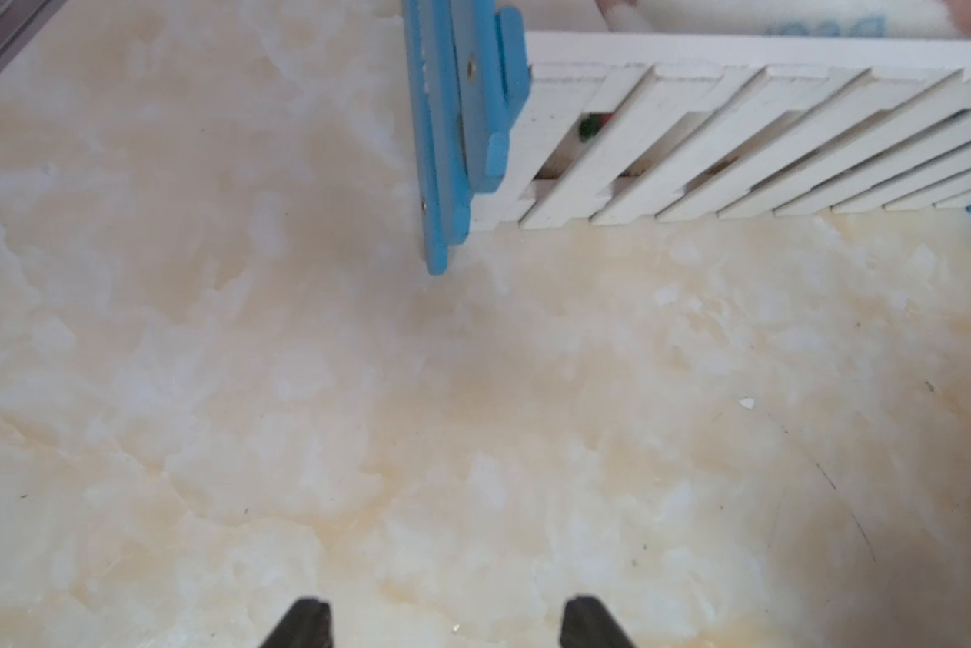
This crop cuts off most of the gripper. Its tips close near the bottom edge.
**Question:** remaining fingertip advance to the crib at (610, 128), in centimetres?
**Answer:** around 9.6 cm

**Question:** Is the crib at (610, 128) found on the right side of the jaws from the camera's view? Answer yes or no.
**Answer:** yes

